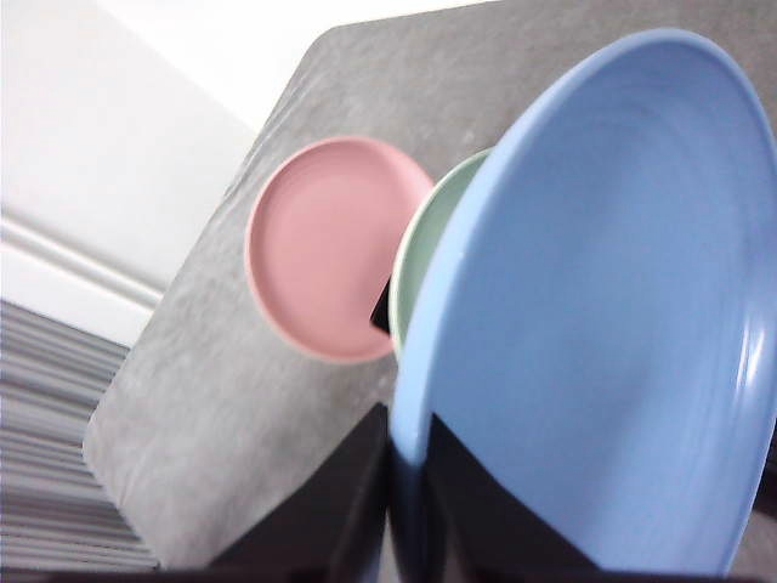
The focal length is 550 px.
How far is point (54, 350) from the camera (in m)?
1.422
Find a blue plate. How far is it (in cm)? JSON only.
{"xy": [591, 337], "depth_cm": 15.8}
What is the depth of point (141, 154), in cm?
141.2
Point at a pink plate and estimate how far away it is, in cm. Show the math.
Position in the image: (333, 211)
Edge pixels: (304, 350), (356, 137)
Span in pixels = sqrt((356 - 304)**2 + (350 - 137)**2) = 219 px
Real span ~ 18.7 cm
Distance from the camera = focal length * real span / span in pixels = 550 * 18.7 / 219 = 47.0 cm
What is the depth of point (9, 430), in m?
1.392
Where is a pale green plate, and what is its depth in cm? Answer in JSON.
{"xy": [425, 230], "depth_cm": 32.7}
